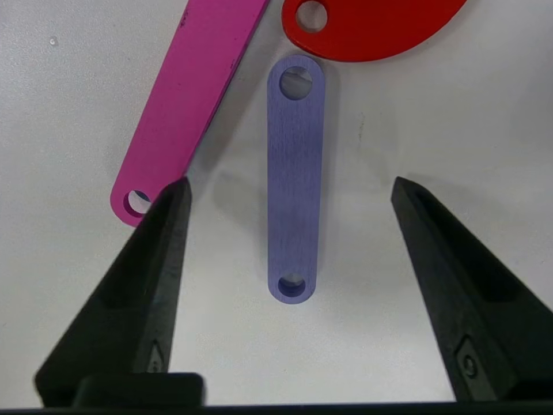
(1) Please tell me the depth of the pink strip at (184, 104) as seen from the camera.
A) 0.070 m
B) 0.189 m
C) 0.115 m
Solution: C) 0.115 m
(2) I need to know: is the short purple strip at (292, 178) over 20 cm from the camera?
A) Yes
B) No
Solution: B) No
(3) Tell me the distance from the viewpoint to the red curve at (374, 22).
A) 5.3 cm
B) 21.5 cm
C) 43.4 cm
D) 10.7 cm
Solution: D) 10.7 cm
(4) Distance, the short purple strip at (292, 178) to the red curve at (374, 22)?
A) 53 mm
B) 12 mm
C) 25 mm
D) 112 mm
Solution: A) 53 mm
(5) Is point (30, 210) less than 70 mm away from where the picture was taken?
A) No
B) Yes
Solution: A) No
